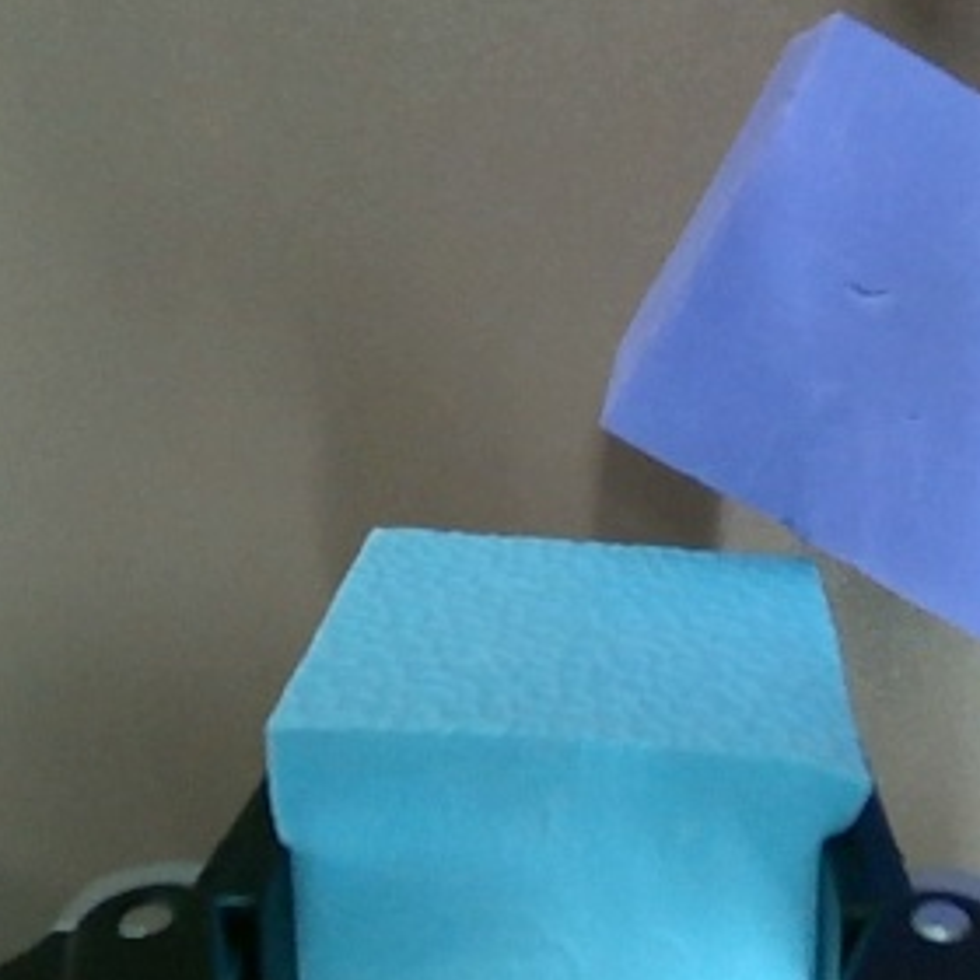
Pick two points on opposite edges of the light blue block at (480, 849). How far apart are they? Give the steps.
True span ≈ 5.1 cm
Endpoints: (292, 845), (817, 858)
Span in the image = √((817 - 292)² + (858 - 845)²) = 525 px
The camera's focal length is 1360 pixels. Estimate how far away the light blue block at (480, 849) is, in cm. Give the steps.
Depth = focal length × true span / span in the image = 1360 × 5.1 / 525 = 13.2 cm
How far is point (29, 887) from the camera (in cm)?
24.9
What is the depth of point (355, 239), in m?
0.229
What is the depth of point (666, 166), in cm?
22.7
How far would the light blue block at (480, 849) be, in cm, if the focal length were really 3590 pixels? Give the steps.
Depth = focal length × true span / span in the image = 3590 × 5.1 / 525 = 34.9 cm
